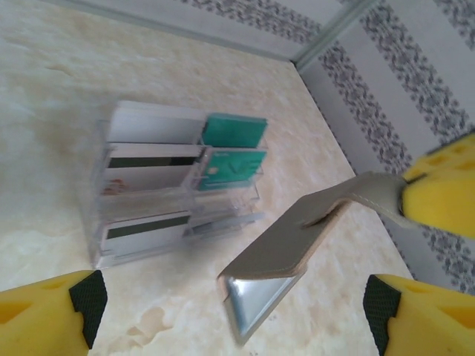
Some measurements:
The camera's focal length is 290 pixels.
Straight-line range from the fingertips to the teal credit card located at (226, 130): 237mm.
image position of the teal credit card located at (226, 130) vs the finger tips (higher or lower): Higher.
